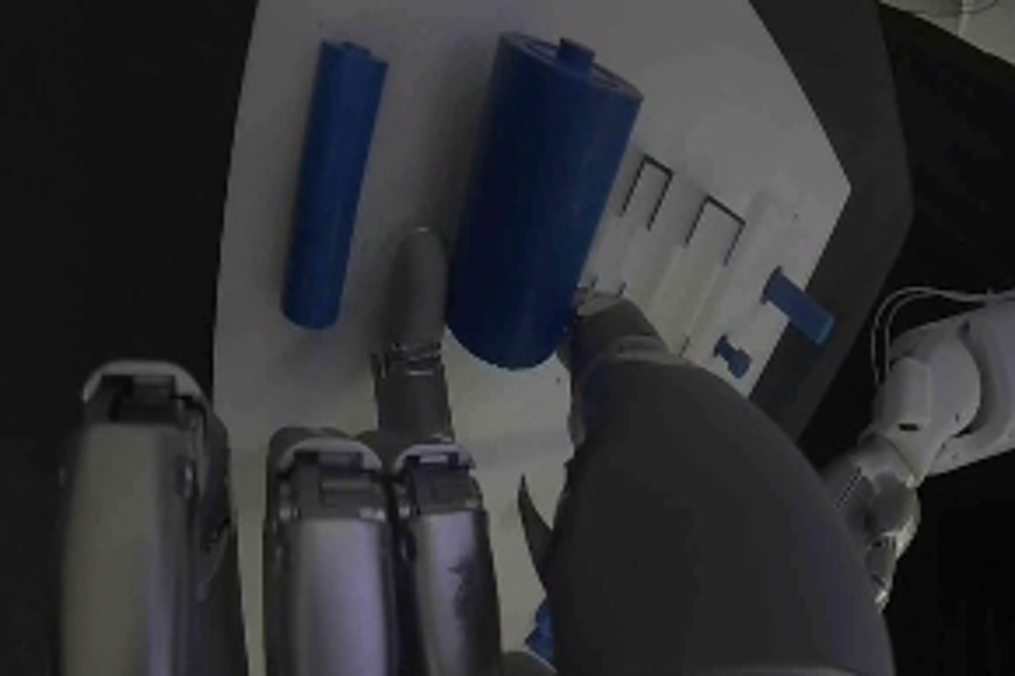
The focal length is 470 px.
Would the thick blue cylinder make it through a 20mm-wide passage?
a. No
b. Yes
a. No
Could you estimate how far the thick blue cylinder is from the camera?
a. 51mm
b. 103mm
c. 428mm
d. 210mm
b. 103mm
